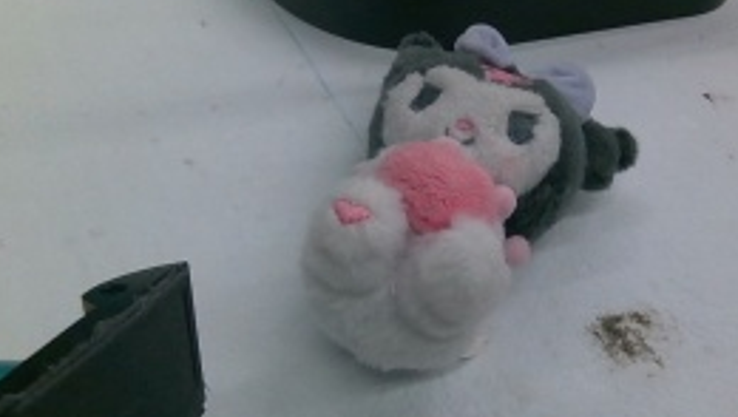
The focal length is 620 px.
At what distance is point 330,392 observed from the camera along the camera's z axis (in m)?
0.163

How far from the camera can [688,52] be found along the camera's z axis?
12.12 inches

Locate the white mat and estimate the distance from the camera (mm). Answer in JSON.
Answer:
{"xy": [183, 129], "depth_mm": 233}

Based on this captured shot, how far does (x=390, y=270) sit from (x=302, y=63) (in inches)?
6.09

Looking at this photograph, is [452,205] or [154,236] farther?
[154,236]

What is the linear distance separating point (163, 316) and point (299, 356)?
0.293 feet

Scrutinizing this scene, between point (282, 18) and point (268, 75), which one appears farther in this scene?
point (282, 18)

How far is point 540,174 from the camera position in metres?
0.165

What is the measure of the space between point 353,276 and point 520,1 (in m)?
0.193

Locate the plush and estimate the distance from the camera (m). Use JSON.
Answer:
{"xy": [455, 194], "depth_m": 0.141}

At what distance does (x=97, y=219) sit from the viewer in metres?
0.200

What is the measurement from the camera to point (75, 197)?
207 mm

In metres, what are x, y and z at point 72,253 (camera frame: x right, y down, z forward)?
(-0.087, 0.014, 0.190)

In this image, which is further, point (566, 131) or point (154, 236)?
point (154, 236)

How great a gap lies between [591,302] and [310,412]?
95mm

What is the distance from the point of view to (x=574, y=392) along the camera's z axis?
0.167 m

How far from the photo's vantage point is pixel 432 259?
0.133m

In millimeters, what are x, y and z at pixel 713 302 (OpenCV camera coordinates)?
(115, 31, 193)

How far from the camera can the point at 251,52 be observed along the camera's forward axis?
27.1 centimetres
